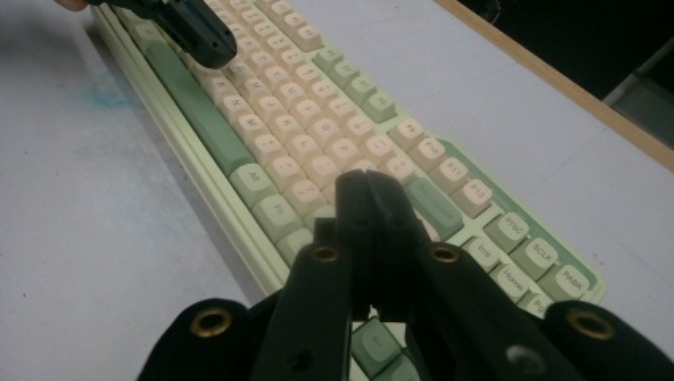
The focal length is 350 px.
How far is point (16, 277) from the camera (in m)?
0.153
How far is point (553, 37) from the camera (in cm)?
152.5
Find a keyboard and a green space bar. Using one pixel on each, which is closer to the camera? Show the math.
Keyboard: pixel (274, 123), depth ~ 20.7 cm
Green space bar: pixel (231, 154), depth ~ 18.7 cm
Comparison: 18.7 < 20.7
Closer to the camera: green space bar
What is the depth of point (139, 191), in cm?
19.2
